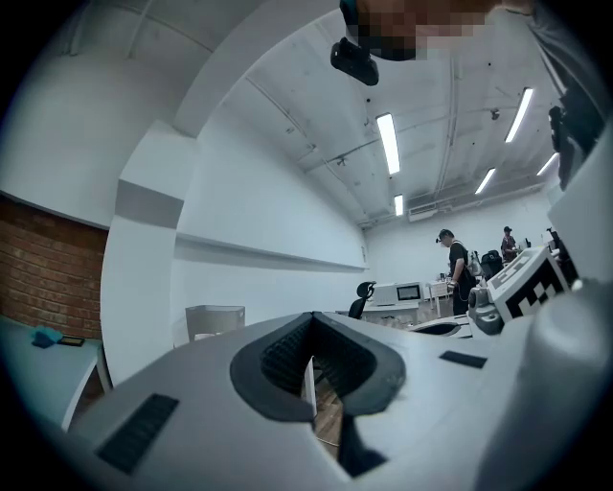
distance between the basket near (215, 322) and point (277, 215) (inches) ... 46.7
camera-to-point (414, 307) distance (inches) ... 45.6
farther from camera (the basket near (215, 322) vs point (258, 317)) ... point (258, 317)
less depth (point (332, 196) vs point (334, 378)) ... point (334, 378)
